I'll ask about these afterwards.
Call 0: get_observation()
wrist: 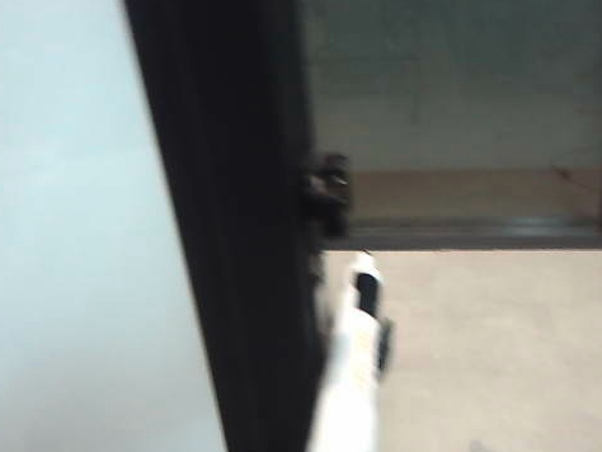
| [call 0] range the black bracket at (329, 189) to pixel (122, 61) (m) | 0.06 |
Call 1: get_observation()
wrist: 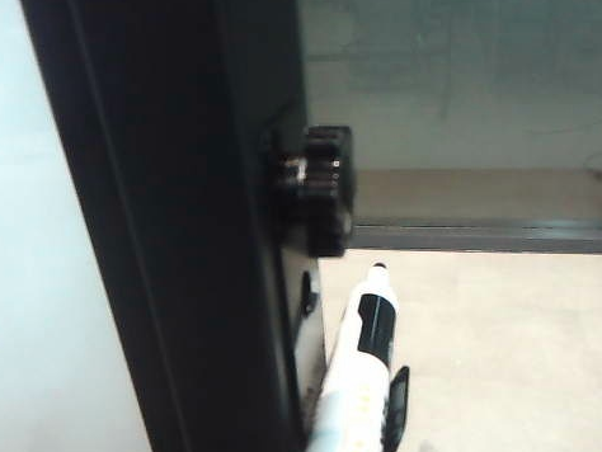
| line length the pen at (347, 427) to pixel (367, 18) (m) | 1.58 |
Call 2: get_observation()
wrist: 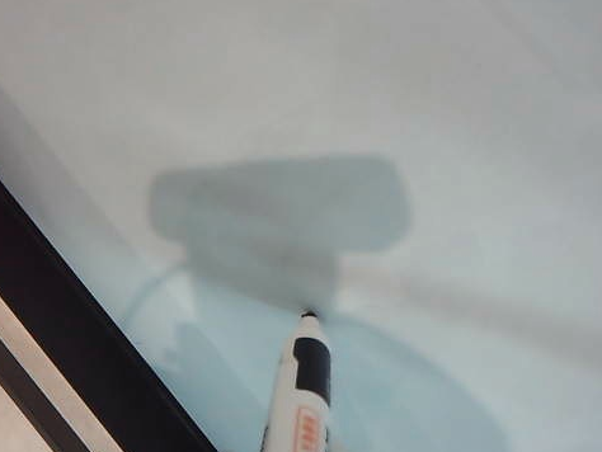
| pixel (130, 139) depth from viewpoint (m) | 0.23 |
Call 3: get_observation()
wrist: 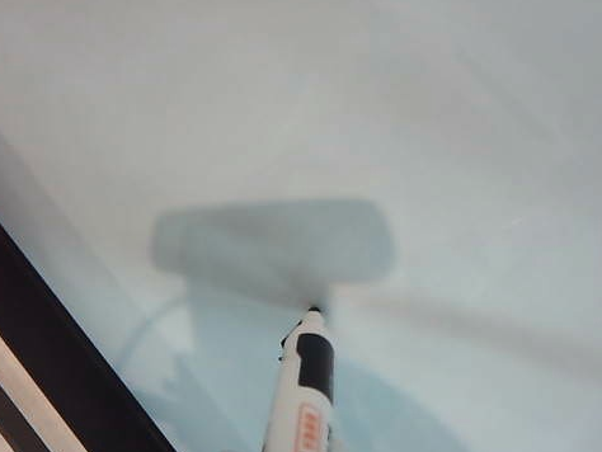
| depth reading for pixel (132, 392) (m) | 0.34 |
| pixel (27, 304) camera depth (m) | 0.36 |
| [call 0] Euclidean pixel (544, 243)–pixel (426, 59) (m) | 0.69 |
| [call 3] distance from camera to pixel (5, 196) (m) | 0.35 |
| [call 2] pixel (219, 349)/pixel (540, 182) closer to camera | pixel (540, 182) |
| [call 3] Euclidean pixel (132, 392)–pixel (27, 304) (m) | 0.08 |
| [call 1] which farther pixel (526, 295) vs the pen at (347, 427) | pixel (526, 295) |
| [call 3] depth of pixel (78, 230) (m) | 0.30 |
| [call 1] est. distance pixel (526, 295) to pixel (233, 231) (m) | 1.61 |
